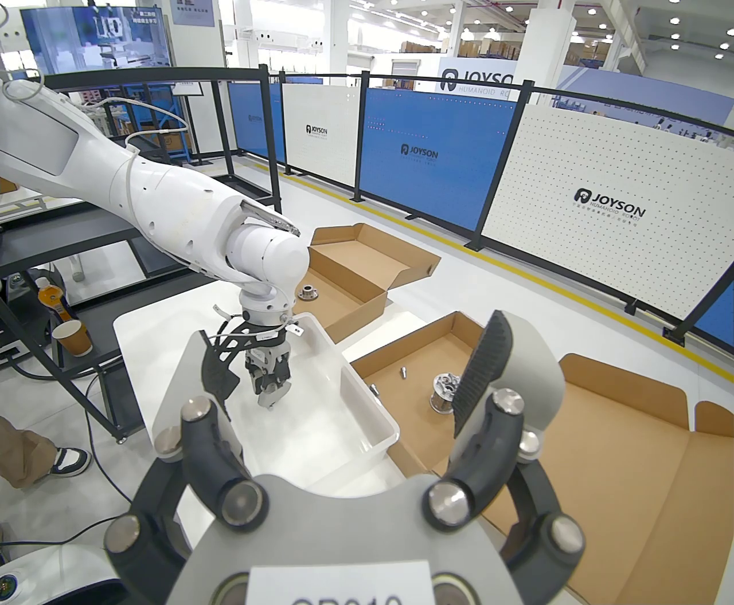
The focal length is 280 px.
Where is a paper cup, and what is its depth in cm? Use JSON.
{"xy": [74, 338], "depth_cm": 72.6}
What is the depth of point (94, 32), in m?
2.24
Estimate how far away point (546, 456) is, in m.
0.35
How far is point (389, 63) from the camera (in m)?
3.56
